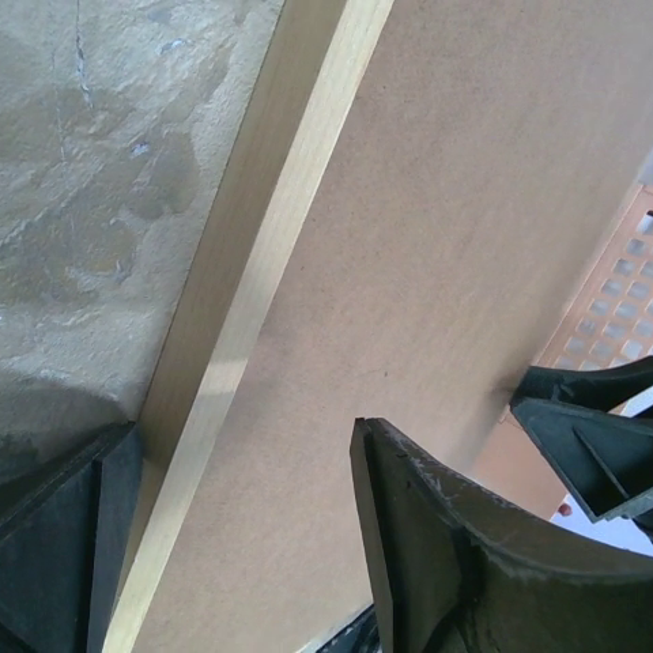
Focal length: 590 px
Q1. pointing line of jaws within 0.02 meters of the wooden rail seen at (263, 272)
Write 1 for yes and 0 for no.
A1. 0

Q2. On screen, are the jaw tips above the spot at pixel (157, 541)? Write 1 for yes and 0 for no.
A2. 1

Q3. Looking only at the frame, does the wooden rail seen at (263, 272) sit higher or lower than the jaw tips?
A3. higher

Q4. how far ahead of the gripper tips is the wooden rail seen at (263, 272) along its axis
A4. approximately 0.023 meters

